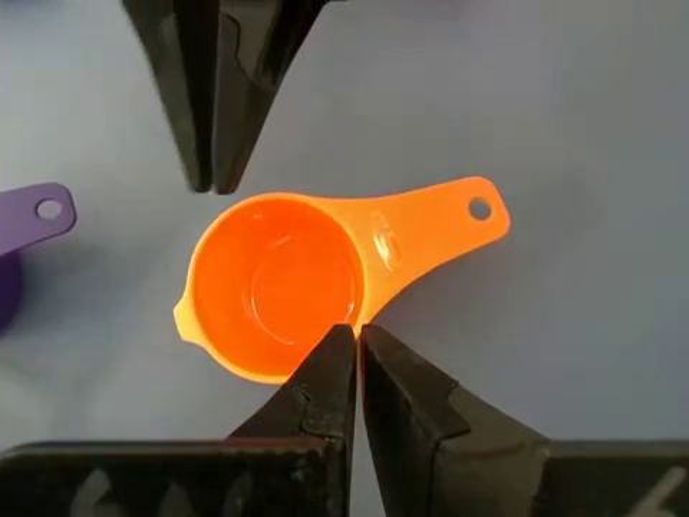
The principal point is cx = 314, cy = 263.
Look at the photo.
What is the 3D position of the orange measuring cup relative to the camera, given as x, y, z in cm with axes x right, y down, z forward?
[-0.4, -0.2, 21.6]
